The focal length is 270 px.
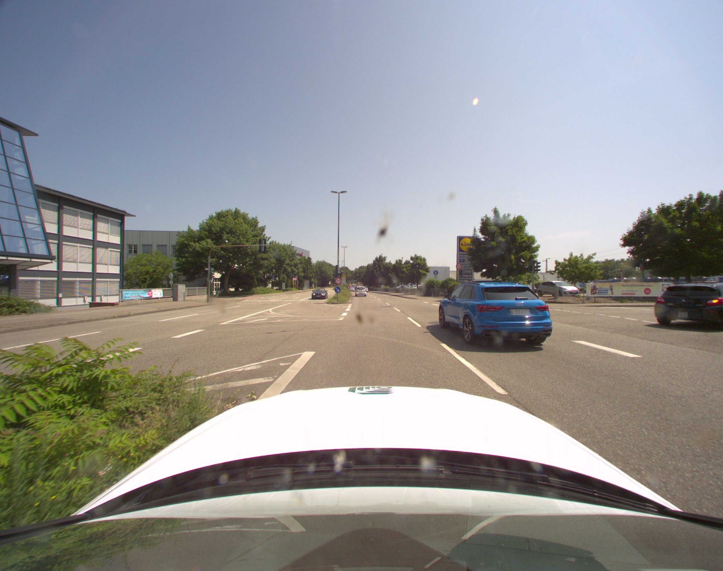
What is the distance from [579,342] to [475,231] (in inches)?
873

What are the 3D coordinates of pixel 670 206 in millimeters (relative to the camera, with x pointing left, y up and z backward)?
(-24910, 6285, -22141)

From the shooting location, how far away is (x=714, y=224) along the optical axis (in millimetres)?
19504

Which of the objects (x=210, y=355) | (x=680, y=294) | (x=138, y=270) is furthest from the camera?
(x=138, y=270)

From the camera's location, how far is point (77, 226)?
2797cm

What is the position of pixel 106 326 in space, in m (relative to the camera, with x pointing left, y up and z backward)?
(10.84, -1.74, -11.26)

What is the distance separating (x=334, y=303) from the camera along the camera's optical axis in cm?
2403

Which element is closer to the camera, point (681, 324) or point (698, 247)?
point (681, 324)

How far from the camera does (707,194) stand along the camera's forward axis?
20.7m

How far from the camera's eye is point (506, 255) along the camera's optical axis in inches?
928

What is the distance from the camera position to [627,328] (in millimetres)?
8837

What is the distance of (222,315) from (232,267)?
129ft

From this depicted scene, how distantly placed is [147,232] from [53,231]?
33.9m

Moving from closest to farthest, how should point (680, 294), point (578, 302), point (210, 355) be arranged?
point (210, 355)
point (680, 294)
point (578, 302)

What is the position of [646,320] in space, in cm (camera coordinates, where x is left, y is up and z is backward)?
(-1054, -137, -1019)

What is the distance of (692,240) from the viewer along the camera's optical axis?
21139 millimetres

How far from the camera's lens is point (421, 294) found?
124 ft

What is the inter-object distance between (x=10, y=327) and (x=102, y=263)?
2632cm

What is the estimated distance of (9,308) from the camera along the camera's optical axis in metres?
12.9

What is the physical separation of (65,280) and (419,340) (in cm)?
3713

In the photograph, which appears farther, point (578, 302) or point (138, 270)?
point (138, 270)

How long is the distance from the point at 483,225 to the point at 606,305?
479 inches

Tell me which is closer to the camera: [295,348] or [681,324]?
[295,348]
